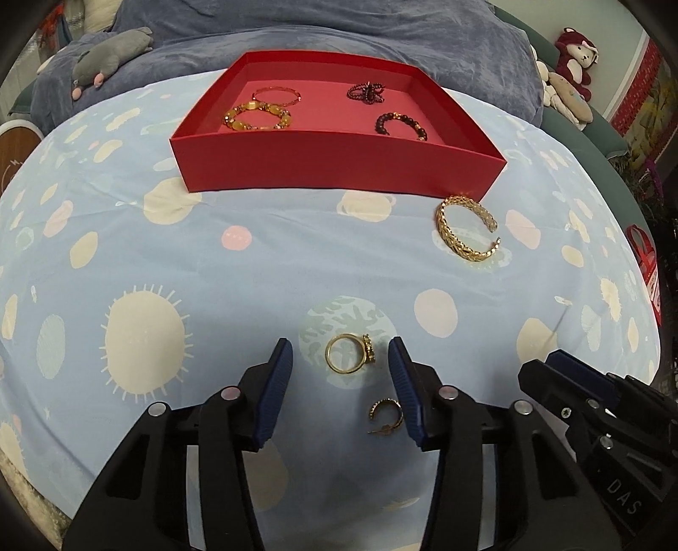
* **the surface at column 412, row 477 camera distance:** 0.098 m.
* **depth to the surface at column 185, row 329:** 0.120 m.
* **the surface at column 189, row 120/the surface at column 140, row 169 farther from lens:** The surface at column 140, row 169.
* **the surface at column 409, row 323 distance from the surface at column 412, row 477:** 0.086 m.
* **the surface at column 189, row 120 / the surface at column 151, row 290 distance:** 0.121 m.
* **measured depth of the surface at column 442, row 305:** 0.149 m.
